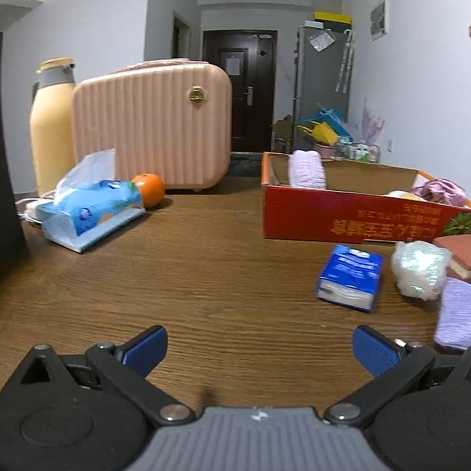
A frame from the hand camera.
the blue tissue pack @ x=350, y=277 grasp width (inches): 2.1
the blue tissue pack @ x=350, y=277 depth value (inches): 10.0
